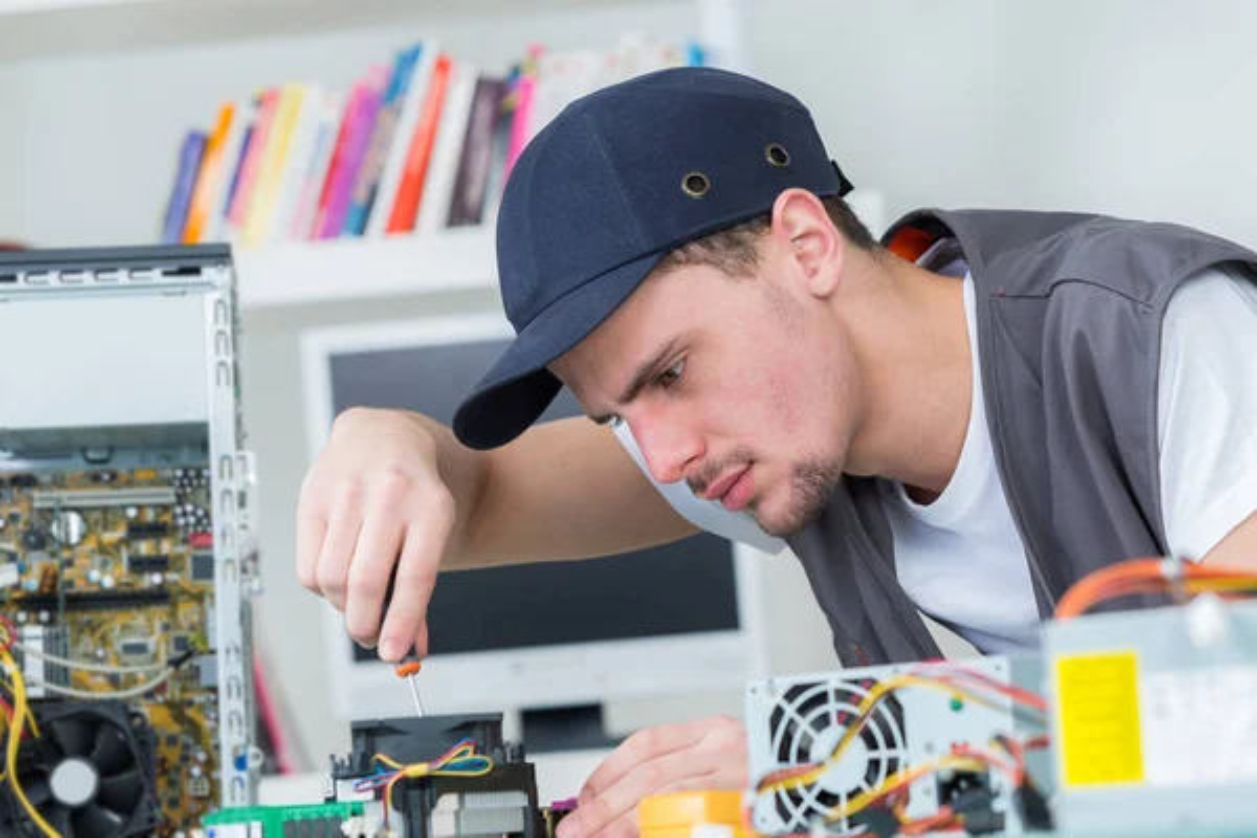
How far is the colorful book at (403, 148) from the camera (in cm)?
312.3
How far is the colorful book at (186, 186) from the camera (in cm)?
317.6
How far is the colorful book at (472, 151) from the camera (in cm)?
313.3
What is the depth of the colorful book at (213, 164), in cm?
317.3
